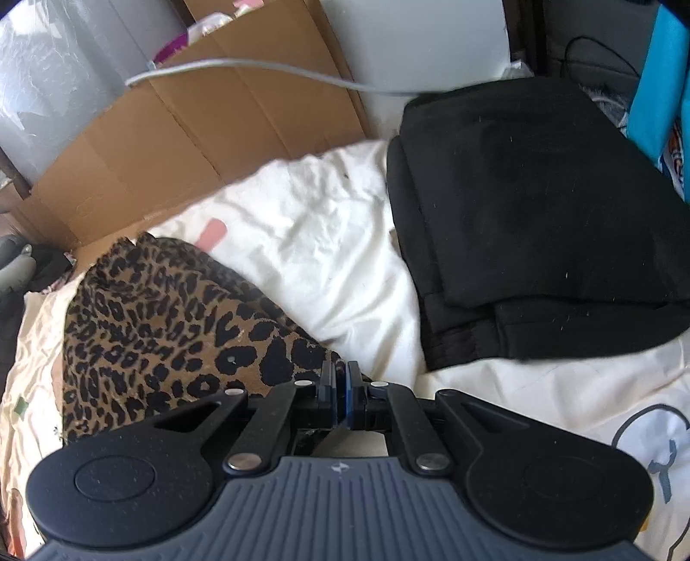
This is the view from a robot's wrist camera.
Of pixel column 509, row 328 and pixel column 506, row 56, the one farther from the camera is pixel column 506, row 56.
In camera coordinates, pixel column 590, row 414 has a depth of 14cm.
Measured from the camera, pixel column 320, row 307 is 25cm away.
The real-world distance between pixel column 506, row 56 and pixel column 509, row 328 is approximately 34cm.
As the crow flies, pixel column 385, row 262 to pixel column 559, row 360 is 14cm.
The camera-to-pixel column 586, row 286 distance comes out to 15cm.
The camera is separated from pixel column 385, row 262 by 24cm.
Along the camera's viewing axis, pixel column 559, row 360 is 16cm out.
